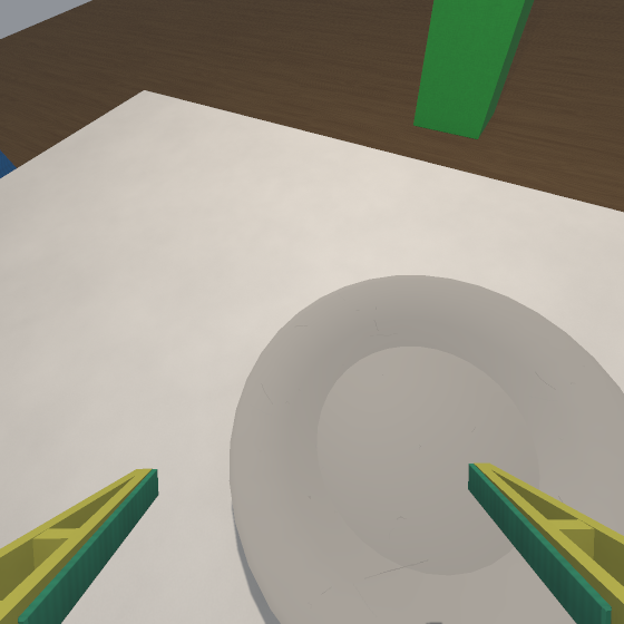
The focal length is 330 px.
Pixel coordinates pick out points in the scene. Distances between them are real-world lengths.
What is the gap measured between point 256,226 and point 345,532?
0.225 metres

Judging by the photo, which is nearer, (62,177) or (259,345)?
(259,345)

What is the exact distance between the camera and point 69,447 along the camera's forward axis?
194 millimetres

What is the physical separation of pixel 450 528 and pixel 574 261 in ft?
0.651

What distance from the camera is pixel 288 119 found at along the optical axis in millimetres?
1828

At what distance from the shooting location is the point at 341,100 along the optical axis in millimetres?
1890

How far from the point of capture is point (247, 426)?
0.172 metres

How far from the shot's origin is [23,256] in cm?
28.7

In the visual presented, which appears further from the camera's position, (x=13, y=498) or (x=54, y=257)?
(x=54, y=257)

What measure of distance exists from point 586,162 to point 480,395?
1.780 m

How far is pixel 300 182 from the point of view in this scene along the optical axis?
0.310 meters

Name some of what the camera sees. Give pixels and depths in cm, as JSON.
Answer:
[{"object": "plate", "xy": [400, 445], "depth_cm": 17.5}]

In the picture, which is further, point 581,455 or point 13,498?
point 13,498

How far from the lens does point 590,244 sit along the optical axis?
9.49 inches

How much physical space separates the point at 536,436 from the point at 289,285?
17.3 cm

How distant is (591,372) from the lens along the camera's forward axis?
0.171m

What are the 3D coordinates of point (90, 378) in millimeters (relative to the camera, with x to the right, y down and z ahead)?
(-144, 43, 217)

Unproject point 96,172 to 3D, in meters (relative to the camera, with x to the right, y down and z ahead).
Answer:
(-0.226, -0.147, 0.349)
